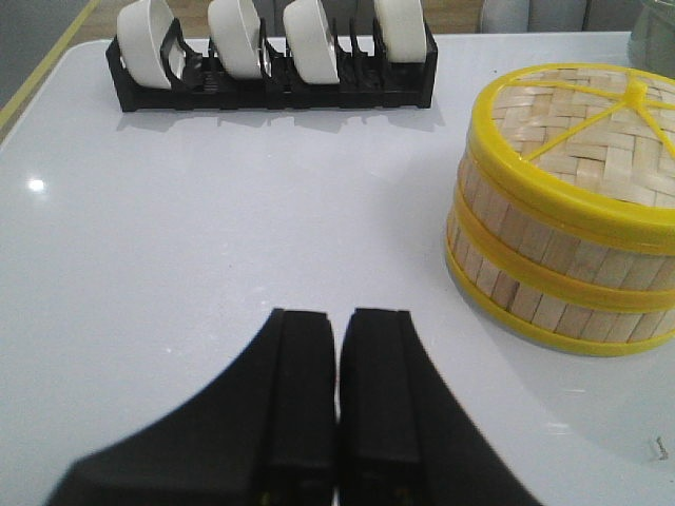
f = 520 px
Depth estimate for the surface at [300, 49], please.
63.1 cm.
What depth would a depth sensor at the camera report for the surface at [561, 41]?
84.1 cm.
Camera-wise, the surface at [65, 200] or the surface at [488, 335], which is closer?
The surface at [488, 335].
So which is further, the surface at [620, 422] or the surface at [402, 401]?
The surface at [620, 422].
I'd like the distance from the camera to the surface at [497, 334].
42.5 cm.
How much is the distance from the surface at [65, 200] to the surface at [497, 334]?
44.3 cm.
